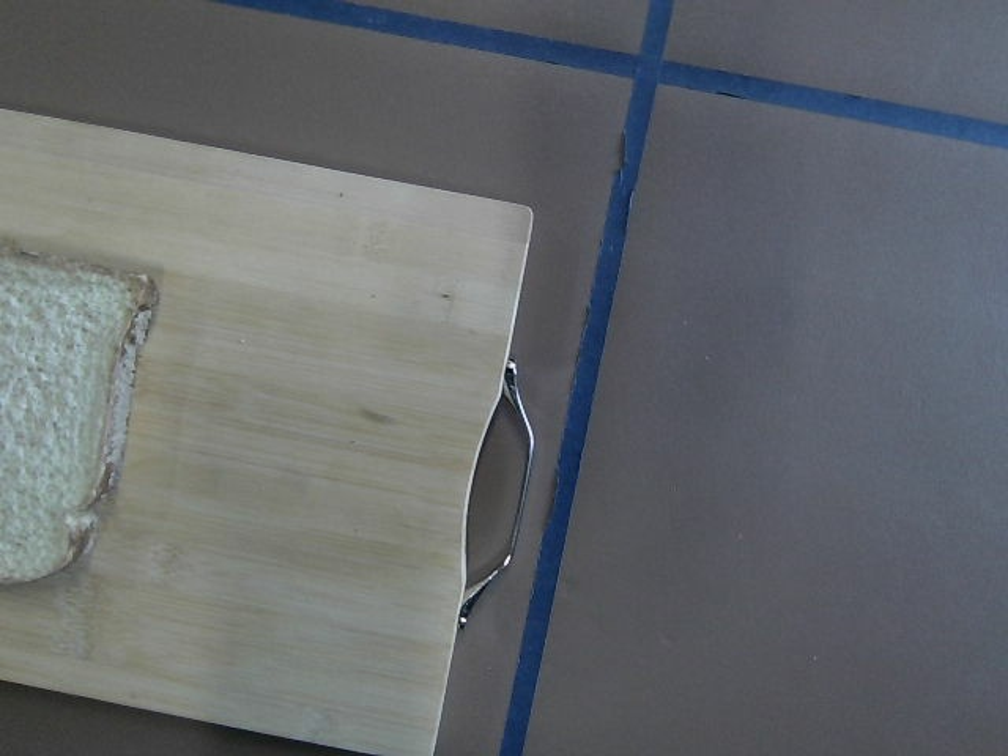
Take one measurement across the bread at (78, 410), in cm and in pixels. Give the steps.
Actual size ≈ 12.5 cm
Endpoints: (78, 263), (78, 556)
Apparent size = 556 − 263 = 293 px
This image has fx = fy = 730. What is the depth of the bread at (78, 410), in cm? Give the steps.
Depth = focal length × actual size ÷ apparent size = 730 × 12.5 ÷ 293 = 31.1 cm
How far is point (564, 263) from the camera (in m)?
0.319
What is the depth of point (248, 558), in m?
0.311
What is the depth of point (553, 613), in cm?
32.1
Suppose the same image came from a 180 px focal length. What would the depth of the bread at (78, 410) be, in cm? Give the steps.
Depth = focal length × actual size ÷ apparent size = 180 × 12.5 ÷ 293 = 7.7 cm
